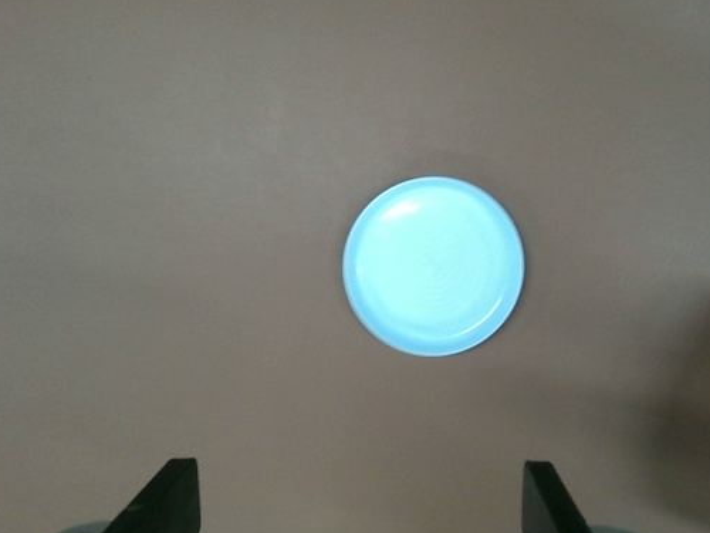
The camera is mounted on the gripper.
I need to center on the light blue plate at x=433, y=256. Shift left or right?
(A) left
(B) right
(B) right
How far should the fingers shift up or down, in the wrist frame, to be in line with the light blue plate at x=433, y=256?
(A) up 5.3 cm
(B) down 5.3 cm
(A) up 5.3 cm
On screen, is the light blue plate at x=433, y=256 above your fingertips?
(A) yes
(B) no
(A) yes
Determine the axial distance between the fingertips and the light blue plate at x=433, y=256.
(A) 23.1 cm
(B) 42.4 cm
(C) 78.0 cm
(B) 42.4 cm
